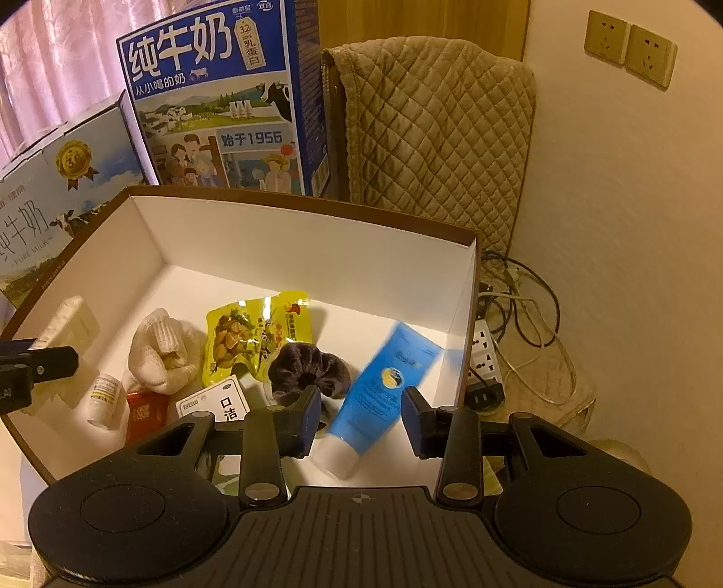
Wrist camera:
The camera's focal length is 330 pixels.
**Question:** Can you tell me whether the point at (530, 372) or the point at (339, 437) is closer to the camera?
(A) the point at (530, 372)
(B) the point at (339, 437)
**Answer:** (B) the point at (339, 437)

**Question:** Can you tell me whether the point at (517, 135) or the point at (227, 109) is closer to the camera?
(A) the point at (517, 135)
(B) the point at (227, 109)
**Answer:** (B) the point at (227, 109)

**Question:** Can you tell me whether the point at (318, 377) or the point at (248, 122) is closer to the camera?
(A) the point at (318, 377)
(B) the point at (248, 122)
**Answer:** (A) the point at (318, 377)

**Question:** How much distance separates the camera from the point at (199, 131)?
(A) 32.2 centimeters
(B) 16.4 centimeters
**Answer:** (A) 32.2 centimeters

